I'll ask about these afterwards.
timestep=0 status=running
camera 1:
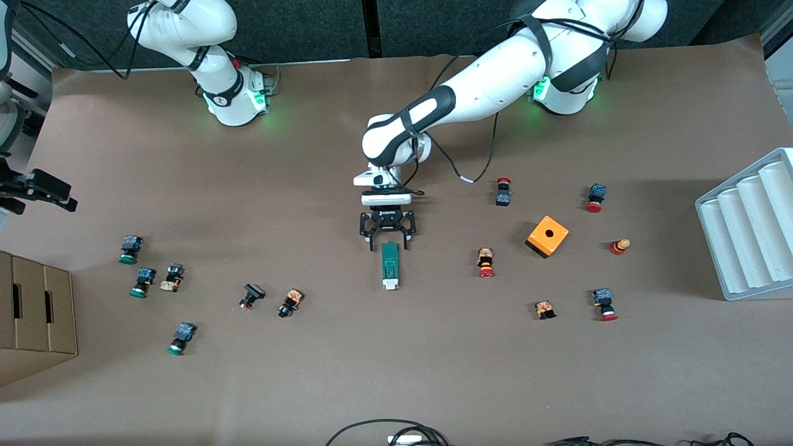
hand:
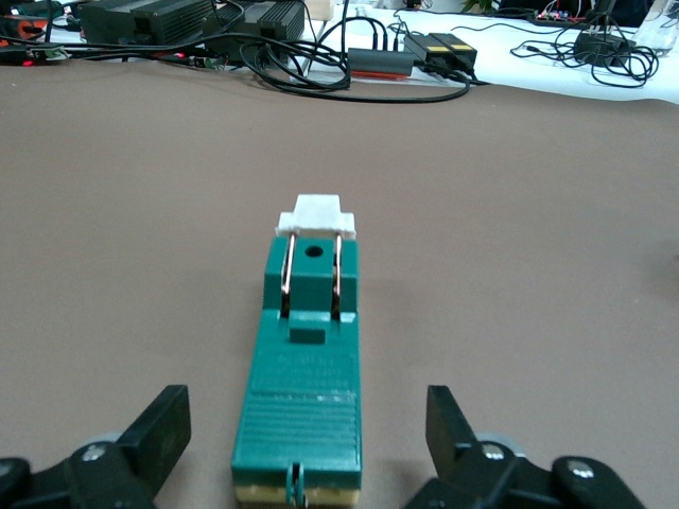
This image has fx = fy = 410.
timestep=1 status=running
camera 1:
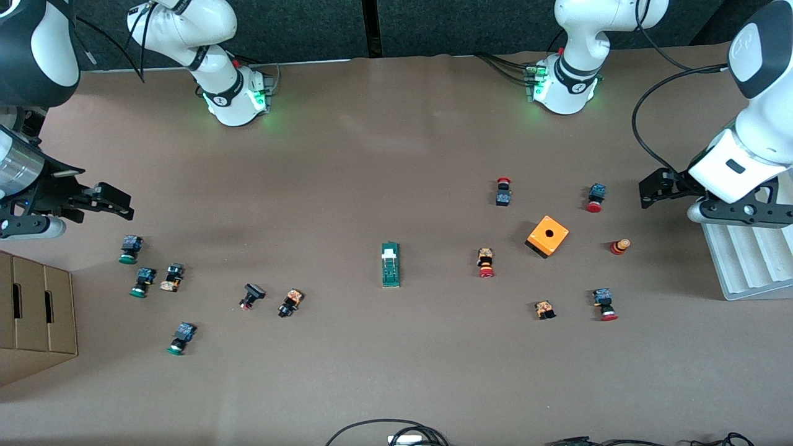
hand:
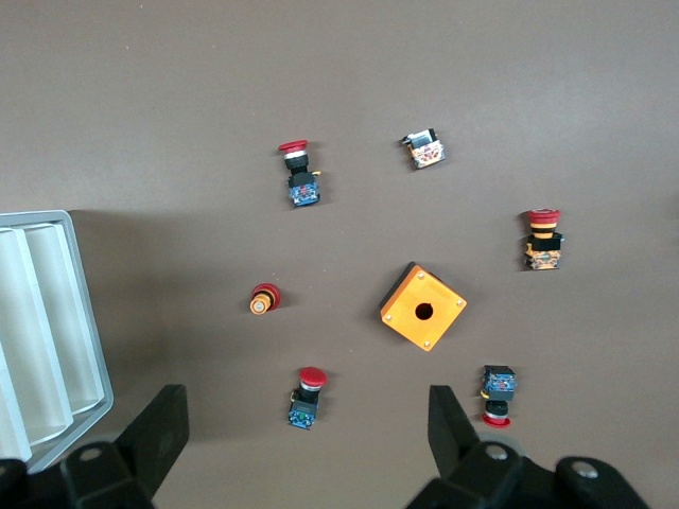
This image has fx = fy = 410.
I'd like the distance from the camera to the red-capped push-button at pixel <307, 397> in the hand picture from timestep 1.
55.9 centimeters.
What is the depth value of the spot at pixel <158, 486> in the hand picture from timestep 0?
12.6 centimeters.
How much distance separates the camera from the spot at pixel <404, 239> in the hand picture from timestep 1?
54.0 centimeters.
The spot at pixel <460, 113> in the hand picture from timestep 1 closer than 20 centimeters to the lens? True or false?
False.
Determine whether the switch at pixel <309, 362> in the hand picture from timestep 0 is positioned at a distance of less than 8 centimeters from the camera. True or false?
False.
